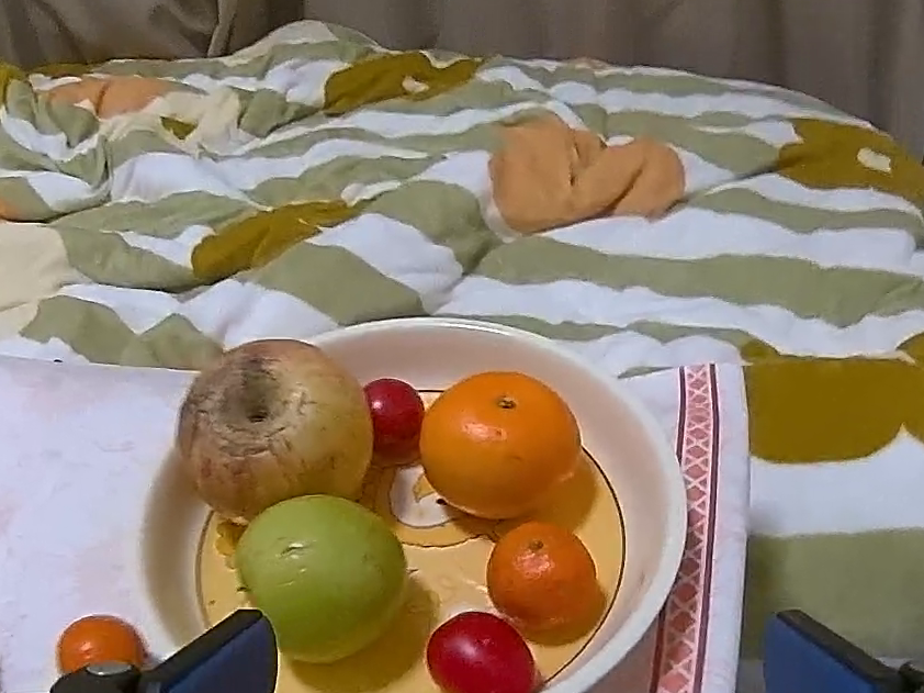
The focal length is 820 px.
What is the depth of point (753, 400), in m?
0.53
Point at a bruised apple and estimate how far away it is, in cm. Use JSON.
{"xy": [273, 427], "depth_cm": 27.2}
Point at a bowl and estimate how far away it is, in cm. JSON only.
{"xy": [657, 521], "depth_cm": 28.3}
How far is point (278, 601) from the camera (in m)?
0.24
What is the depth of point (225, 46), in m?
1.30
